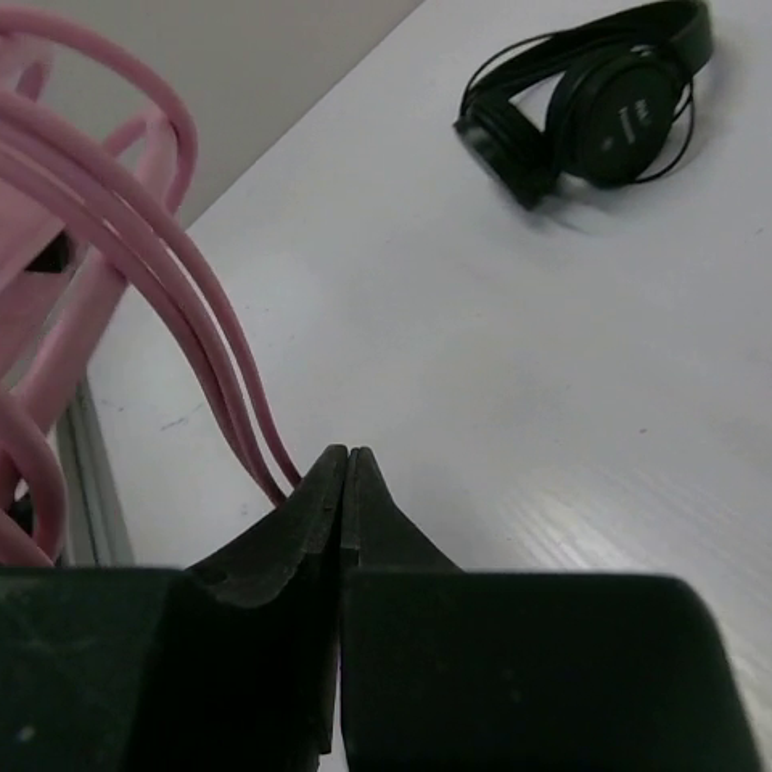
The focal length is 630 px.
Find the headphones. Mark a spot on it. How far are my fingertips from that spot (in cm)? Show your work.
Where the fingertips would meet: at (347, 462), depth ≈ 14.9 cm
Headphones: at (628, 65), depth ≈ 31.3 cm
Ahead = object depth - fingertip depth = 31.3 - 14.9 = 16.4 cm
Right of the fingertips ≈ 13.4 cm
Down from the fingertips ≈ -17.7 cm
Straight-line distance = sqrt(ahead^2 + right^2 + down^2) = sqrt(16.4^2 + 13.4^2 + (-17.7)^2) = 27.6 cm
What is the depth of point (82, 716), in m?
0.029
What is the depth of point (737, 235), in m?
0.298
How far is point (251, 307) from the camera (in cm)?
50.6
